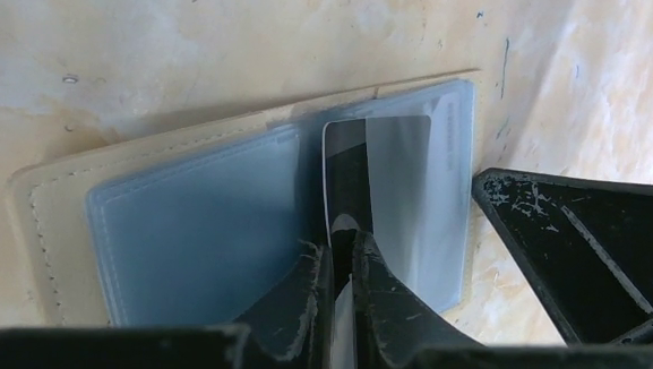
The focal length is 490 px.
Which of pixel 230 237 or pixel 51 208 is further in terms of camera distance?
pixel 230 237

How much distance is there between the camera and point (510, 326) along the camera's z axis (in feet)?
0.891

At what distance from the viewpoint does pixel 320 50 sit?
0.136 meters

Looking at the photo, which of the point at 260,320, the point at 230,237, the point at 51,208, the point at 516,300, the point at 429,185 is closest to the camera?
the point at 260,320

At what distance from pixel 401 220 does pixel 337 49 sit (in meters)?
0.070

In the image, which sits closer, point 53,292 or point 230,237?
point 53,292

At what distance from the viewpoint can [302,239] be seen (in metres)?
0.153

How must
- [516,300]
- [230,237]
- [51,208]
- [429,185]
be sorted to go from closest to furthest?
[51,208]
[230,237]
[429,185]
[516,300]

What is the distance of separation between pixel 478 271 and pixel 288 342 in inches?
7.05

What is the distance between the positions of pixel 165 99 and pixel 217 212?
0.107ft

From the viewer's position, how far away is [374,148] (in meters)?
0.159

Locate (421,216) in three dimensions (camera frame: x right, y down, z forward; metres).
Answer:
(0.037, 0.012, 0.188)

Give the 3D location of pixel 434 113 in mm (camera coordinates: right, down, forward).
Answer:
(39, -25, 174)

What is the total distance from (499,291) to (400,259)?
9.3cm

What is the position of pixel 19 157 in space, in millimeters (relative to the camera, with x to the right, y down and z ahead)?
(-61, -5, 98)

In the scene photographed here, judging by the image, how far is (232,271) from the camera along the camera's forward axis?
138 mm

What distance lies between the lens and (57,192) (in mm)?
104

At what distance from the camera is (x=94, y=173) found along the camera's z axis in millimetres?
107

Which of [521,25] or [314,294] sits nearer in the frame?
[314,294]

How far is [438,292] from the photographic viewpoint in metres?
0.210

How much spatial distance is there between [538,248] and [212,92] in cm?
12.1

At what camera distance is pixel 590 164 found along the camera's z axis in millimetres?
278

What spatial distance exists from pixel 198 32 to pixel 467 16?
0.102 metres
